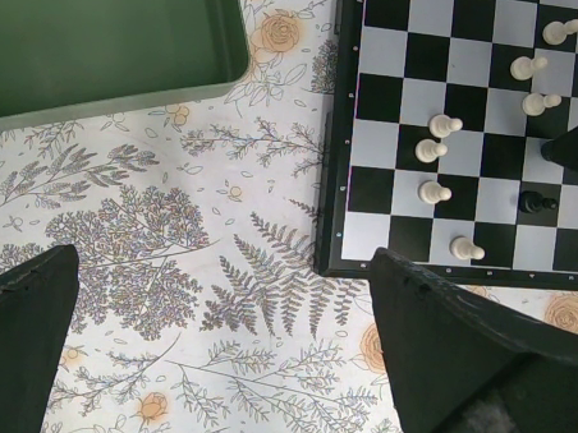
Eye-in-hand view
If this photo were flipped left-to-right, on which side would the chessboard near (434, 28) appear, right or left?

left

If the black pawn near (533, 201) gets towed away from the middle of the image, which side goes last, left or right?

left

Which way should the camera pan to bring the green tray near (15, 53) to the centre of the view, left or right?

left

